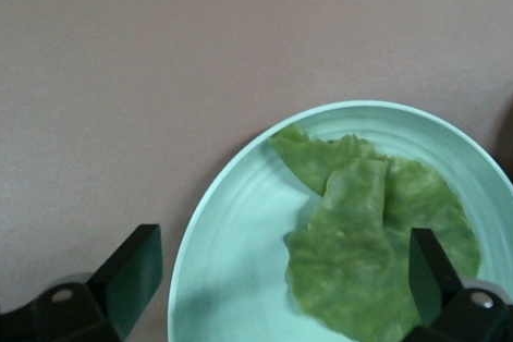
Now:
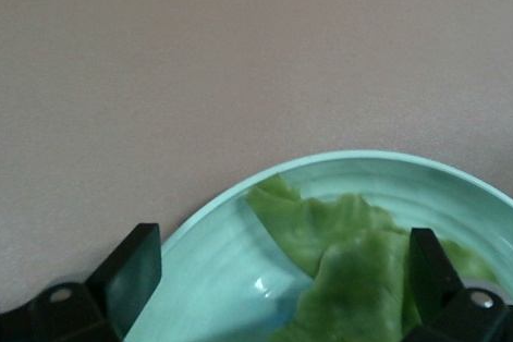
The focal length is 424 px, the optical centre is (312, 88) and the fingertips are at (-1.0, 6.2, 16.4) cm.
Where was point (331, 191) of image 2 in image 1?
[333, 128]
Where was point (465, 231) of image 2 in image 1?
[431, 156]
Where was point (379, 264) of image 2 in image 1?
[368, 183]
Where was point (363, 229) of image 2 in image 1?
[356, 158]
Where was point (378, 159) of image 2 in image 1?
[373, 107]
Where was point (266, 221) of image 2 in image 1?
[284, 158]
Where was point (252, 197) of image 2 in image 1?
[274, 139]
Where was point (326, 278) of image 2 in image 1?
[329, 196]
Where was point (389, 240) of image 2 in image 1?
[374, 165]
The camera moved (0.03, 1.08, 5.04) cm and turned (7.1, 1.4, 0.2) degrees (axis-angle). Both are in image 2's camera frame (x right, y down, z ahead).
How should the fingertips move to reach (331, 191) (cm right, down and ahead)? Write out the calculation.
In image 1: (333, 128)
Lens distortion: small
With the camera's turn undone = (333, 128) rotated by (-7.1, -1.4, -0.2) degrees = (323, 182)
Parallax in y = 182 - 191 = -9 px, too small to triangulate
Estimated depth ~ 17.0 cm
Right of the camera = (x - centre x) * depth / focal length = (331 - 312) * 17.0 / 424 = 0.8 cm
Down from the camera = (y - centre y) * depth / focal length = (191 - 88) * 17.0 / 424 = 4.1 cm
Offset = (right, down, depth) - fingertips = (0.8, 4.1, 17.0) - (-1.0, 6.2, 16.4) = (1.8, -2.1, 0.6) cm
If I closed now, would that point be between the fingertips? no
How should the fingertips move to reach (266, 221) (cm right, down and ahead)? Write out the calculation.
In image 1: (284, 158)
Lens distortion: small
With the camera's turn undone = (284, 158) rotated by (-7.1, -1.4, -0.2) degrees = (273, 214)
Parallax in x = 273 - 266 = 7 px, too small to triangulate
Estimated depth ~ 16.0 cm
Right of the camera = (x - centre x) * depth / focal length = (266 - 312) * 16.0 / 424 = -1.7 cm
Down from the camera = (y - centre y) * depth / focal length = (221 - 88) * 16.0 / 424 = 5.0 cm
Offset = (right, down, depth) - fingertips = (-1.7, 5.0, 16.0) - (-1.0, 6.2, 16.4) = (-0.7, -1.2, -0.4) cm
If I closed now, would that point be between the fingertips? maybe
